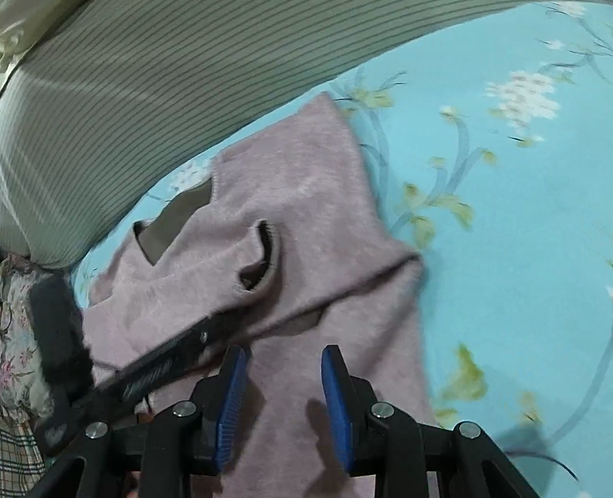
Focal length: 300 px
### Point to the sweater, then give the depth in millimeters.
x=314, y=230, 229 millimetres

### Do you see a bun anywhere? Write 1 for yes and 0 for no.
0

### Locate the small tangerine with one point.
I can't spot any small tangerine.

